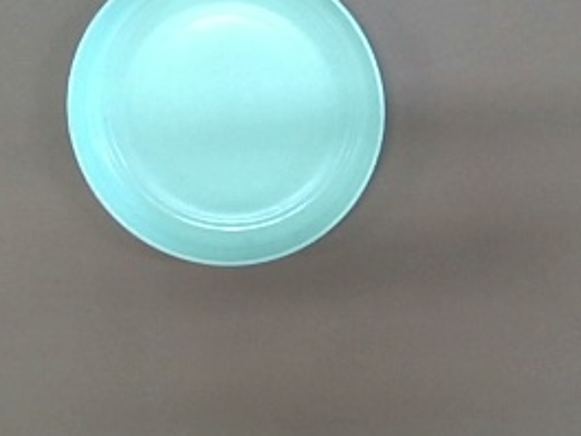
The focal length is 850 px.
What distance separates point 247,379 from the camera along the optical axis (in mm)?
599

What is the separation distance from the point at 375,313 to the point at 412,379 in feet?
0.18

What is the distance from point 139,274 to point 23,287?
82 millimetres

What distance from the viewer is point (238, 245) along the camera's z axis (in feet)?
1.83

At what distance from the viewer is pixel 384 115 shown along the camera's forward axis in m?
0.53

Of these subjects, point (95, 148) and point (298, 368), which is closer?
point (95, 148)

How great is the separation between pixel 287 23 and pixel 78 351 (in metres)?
0.27

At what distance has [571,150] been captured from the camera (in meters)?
0.55

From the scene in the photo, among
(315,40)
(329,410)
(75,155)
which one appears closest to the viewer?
(315,40)

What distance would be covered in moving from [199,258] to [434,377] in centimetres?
18.3

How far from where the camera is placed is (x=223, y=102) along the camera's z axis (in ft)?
1.78

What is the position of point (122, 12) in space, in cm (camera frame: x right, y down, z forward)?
(-10.4, -12.7, 52.0)

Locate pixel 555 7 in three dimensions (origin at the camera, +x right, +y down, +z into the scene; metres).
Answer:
(0.167, -0.132, 0.527)

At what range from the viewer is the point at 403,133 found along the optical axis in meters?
0.55

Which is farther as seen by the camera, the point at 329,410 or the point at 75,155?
the point at 329,410

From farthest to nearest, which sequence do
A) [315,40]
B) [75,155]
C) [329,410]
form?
1. [329,410]
2. [75,155]
3. [315,40]

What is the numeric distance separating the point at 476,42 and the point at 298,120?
0.405 ft

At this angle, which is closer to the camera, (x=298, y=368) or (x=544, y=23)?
(x=544, y=23)

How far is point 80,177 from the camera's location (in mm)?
568

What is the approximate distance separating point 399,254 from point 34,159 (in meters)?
0.25

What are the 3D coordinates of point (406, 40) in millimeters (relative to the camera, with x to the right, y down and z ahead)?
(73, -113, 536)

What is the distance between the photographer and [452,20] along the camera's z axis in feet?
1.74

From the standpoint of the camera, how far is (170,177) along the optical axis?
55.6cm
